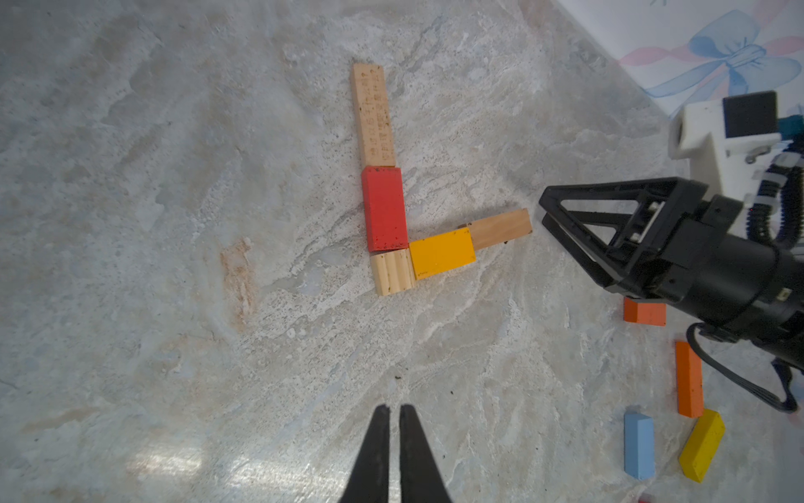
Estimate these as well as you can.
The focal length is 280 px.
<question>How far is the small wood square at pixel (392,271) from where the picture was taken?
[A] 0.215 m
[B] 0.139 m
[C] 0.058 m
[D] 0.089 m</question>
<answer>A</answer>
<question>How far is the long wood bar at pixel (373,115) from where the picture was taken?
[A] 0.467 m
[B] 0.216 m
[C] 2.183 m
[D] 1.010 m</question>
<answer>B</answer>
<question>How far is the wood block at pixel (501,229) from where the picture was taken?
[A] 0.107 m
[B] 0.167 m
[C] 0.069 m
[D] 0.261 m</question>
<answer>D</answer>
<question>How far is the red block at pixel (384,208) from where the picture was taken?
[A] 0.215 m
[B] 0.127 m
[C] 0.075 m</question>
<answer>A</answer>
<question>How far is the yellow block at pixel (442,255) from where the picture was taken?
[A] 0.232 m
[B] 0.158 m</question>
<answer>A</answer>
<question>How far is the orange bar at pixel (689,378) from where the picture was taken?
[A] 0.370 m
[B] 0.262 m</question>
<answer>A</answer>
